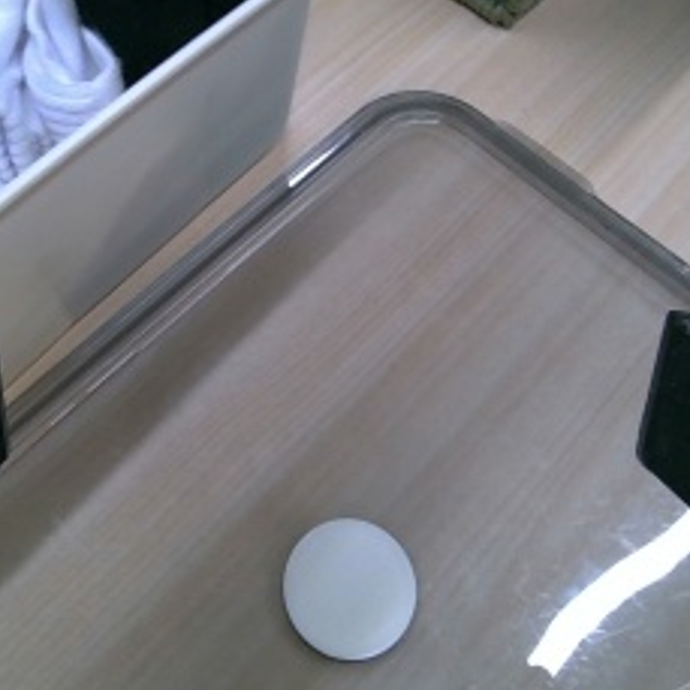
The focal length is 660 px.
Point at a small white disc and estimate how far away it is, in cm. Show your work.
Position in the image: (351, 589)
Endpoints: (284, 589), (414, 589)
Size in the image = 414 - 284 = 130 px
Real size ≈ 3.4 cm
Distance from the camera = focal length × real size / size in the image = 660 × 3.4 / 130 = 17.3 cm
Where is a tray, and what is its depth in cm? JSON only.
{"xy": [381, 363], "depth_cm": 20.2}
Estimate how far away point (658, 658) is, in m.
0.173
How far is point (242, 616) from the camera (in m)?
0.174
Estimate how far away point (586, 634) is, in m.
0.175
